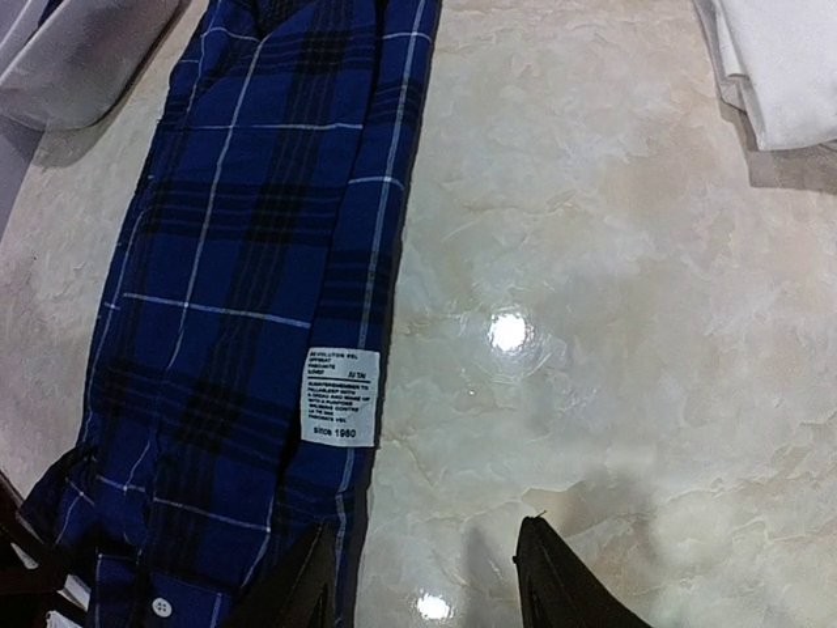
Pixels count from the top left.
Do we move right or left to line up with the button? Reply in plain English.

I'd say left.

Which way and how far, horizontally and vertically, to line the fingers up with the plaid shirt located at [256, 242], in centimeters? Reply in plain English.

Translate 9.7 cm left and 2.0 cm up.

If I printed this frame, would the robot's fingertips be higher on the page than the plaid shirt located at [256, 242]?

No.

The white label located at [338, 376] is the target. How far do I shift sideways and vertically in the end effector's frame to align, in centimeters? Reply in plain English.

Move 4.2 cm left and 3.5 cm down.

